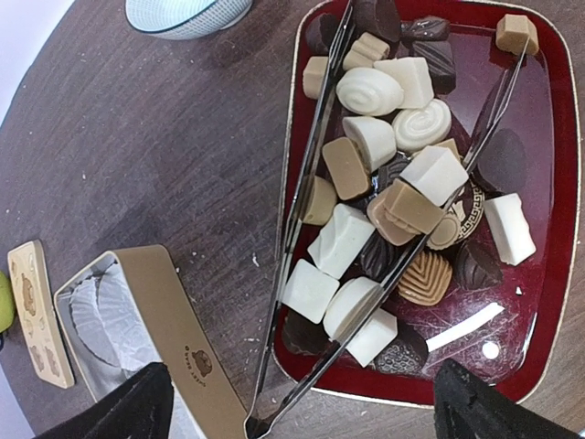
Would the hand remain short of the white bowl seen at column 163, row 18 following a 7 centimeters forward move along its axis? Write 1 for yes and 0 for no. 1
Would the hand remain short of the red tray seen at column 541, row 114 following a 4 centimeters forward move along its axis? Write 1 for yes and 0 for no. 1
Would the hand remain short of the small chocolate seen at column 478, row 272 following a 2 centimeters forward move along its axis? Write 1 for yes and 0 for no. 1
gripper has to go right for the small chocolate seen at column 478, row 272? Write 1 for yes and 0 for no. 1
I'm trying to aim at the white bowl — tell me the sideways and up/down shift. Use a full sentence. The in-plane displacement between the gripper axis and the white bowl amounts to 10.0 centimeters to the left and 14.7 centimeters up.
